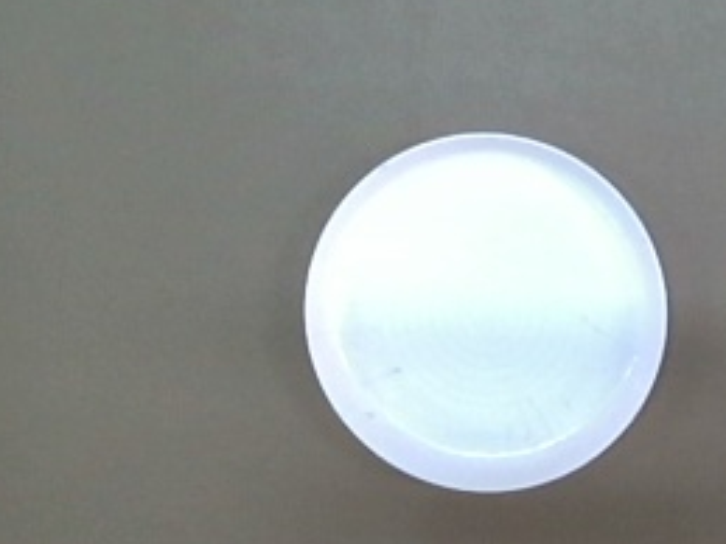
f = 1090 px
### How far off is the point at (267, 332) from whoever took this picture? Give it in centimeters. Round it.
60 centimeters.

### How far off is the point at (676, 475) from whoever took this picture? Give it in centimeters. Round it.
56 centimeters.

### How far off is the point at (284, 405) from whoever took this picture? Give it in centimeters. Round it.
60 centimeters.

### How far off is the point at (584, 525) from whoever took this picture? Give it in centimeters. Round it.
57 centimeters.

### How far off is the point at (192, 256) from whoever took this picture? Give it in centimeters. Round it.
60 centimeters.

### How far off is the point at (626, 461) from whoever took this picture? Give it in centimeters. Round it.
56 centimeters.

### I'm checking: the point at (200, 217) further than 100 centimeters from the camera?
Nope.

